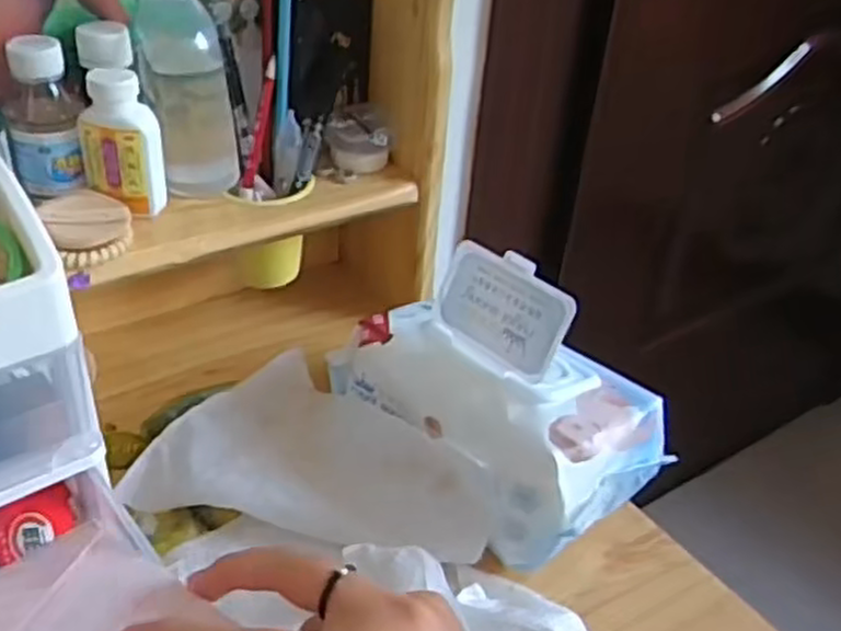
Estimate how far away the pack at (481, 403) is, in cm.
48.0
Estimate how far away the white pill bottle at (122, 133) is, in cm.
49.5
